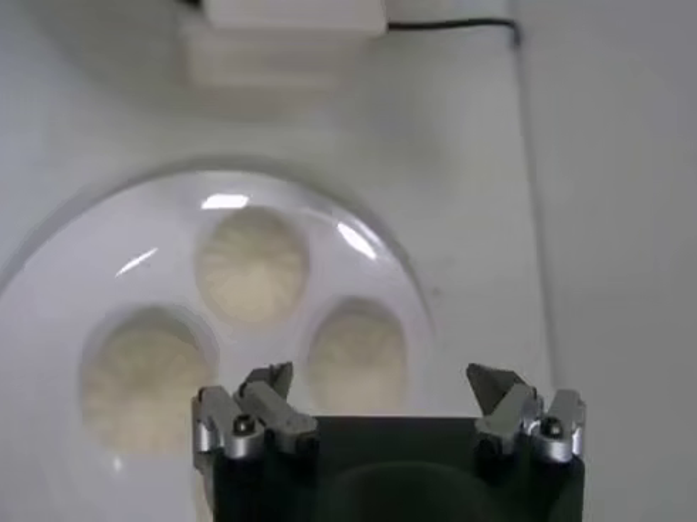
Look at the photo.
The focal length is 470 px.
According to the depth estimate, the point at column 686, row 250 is 31.7 cm from the camera.
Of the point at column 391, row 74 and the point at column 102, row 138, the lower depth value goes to the point at column 102, row 138.
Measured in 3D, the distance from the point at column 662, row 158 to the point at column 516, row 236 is 12.8 cm.
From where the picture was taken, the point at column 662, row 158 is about 33.7 cm away.
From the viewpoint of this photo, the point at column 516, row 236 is 42.2 cm away.
